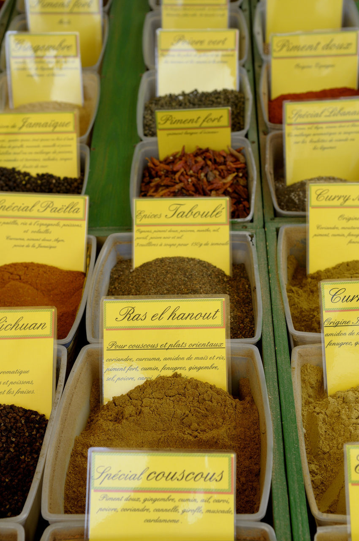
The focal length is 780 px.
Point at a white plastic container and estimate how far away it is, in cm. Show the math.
Pixel: (81, 411)
Opposite edges: (50, 441), (268, 404)
Size in pixels = sqrt((268 - 50)^2 + (441 - 404)^2) = 221 px
Actual size: about 16.0 cm
Distance from the camera = focal length * actual size / size in pixels = 780 * 16.0 / 221 = 56.5 cm
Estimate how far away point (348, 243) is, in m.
0.683
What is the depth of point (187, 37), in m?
0.850
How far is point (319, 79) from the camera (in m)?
0.866
